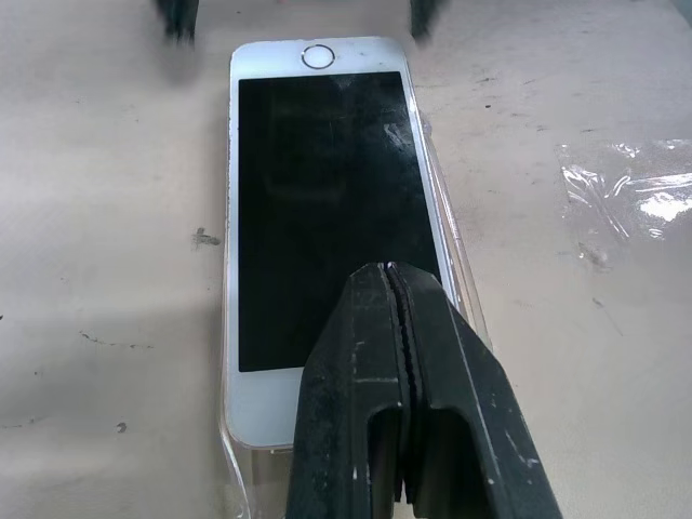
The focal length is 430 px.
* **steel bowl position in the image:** Not in view.
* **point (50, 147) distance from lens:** 12.8 cm.
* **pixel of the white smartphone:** (319, 226)
